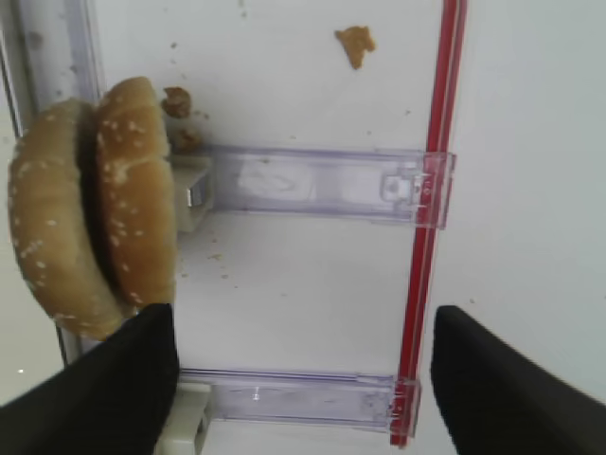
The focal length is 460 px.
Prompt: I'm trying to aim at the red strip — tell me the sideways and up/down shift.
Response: 6.3 centimeters right; 3.7 centimeters up.

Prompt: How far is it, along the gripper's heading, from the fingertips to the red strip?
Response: 11.9 centimeters.

